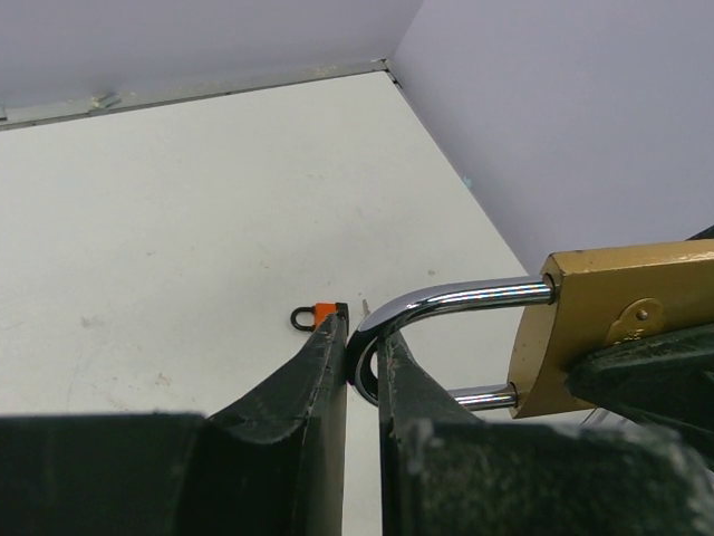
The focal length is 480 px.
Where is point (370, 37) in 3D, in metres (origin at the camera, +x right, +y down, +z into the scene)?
(0.027, -0.414, 0.869)

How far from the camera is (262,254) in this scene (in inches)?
25.29

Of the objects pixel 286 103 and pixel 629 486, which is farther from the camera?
pixel 286 103

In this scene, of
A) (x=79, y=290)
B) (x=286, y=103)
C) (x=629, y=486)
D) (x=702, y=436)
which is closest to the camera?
(x=629, y=486)

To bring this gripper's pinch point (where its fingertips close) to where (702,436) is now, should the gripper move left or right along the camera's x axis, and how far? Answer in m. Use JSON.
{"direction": "right", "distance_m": 0.103}

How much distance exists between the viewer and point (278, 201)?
2.262 feet

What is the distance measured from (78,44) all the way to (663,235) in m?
0.807

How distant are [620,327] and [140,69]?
71.3 cm

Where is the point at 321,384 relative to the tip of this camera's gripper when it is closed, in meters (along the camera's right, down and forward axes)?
(-0.010, 0.003, -0.057)

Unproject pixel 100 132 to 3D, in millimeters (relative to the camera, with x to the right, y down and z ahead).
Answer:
(-325, -173, 632)

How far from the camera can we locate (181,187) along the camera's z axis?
640mm

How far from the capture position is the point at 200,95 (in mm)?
731

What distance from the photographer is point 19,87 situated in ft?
1.965

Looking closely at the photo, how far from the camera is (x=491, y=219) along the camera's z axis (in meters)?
0.868

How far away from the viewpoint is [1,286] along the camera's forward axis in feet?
1.675

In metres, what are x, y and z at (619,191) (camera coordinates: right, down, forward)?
(0.395, -0.115, 0.701)

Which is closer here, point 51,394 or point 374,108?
point 51,394

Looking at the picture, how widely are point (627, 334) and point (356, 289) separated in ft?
1.808

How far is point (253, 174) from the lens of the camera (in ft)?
2.271

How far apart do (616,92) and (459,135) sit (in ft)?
0.951

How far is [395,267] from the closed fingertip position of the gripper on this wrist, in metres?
0.570

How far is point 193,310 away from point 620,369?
1.713ft

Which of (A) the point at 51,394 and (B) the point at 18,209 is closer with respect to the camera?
(A) the point at 51,394

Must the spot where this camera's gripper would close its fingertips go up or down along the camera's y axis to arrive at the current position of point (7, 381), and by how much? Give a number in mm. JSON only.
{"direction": "down", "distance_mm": 90}

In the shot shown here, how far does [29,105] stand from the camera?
62.4 cm

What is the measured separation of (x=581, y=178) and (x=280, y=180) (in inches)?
18.29

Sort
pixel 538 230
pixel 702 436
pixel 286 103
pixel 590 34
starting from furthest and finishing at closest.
pixel 538 230, pixel 286 103, pixel 590 34, pixel 702 436
